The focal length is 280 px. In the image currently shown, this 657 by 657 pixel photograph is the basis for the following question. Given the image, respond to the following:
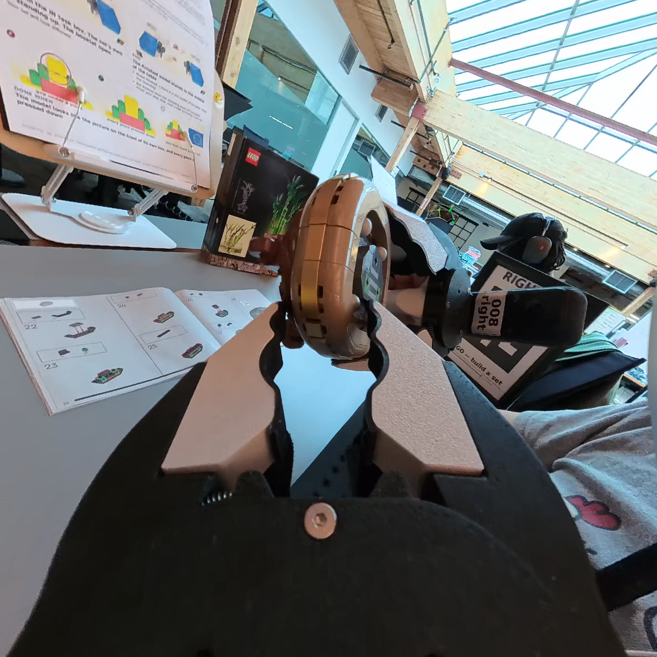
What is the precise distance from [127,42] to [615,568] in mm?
776

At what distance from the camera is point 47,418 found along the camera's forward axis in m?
0.240

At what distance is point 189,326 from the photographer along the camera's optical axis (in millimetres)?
410

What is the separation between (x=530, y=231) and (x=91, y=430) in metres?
1.490

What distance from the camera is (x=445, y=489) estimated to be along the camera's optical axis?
0.058m

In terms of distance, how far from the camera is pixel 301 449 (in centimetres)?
33.7

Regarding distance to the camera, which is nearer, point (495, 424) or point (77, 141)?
point (495, 424)

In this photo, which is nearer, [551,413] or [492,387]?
[551,413]

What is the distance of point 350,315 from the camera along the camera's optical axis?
0.130 m

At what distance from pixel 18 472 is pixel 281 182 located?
0.589 metres

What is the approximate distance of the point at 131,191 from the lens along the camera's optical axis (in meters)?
2.424

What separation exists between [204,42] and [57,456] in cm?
65.5

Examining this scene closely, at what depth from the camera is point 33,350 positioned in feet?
0.918

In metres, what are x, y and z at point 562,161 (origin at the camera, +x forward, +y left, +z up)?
(4.908, -4.171, 2.970)

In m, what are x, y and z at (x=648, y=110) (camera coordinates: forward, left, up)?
(4.594, -5.335, 3.641)

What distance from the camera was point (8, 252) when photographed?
0.371 metres

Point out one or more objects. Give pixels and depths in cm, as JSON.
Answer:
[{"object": "black-and-white sign card", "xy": [498, 373], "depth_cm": 65.7}, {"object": "white stand", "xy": [89, 222], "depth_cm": 50.3}, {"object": "person", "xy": [533, 234], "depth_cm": 115.9}, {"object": "open instruction booklet", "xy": [117, 337], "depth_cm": 34.1}, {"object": "grey table", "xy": [71, 498], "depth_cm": 20.7}, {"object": "lego box", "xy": [256, 206], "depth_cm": 59.5}]

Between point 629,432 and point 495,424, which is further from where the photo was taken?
point 629,432
